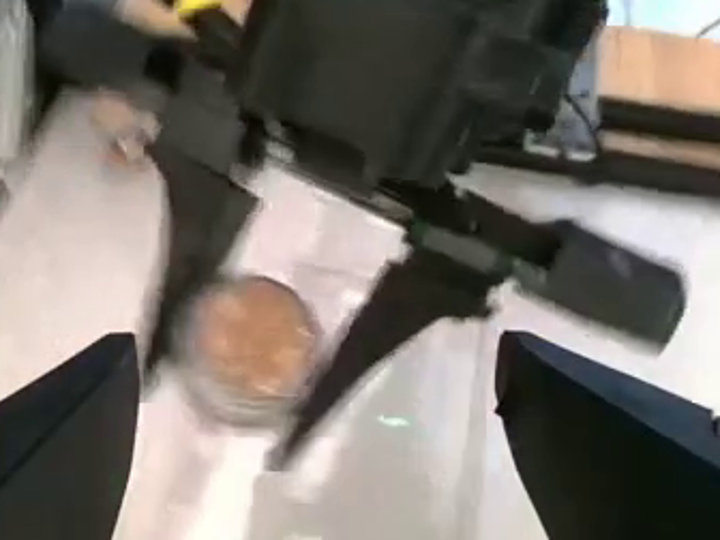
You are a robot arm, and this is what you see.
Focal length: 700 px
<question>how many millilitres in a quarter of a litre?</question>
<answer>250 millilitres</answer>
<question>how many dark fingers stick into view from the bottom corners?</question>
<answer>There are two dark fingers.</answer>
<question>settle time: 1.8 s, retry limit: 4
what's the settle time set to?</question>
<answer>The settle time is 1.8 s.</answer>
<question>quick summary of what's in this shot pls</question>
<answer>A blurry wrist view of another black robot gripper with a round clear container of orange-brown stuff between its fingers, over a pale table.</answer>
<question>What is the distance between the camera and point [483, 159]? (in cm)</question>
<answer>57</answer>
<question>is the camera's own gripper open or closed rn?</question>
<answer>It's open.</answer>
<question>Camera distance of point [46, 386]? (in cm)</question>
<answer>8</answer>
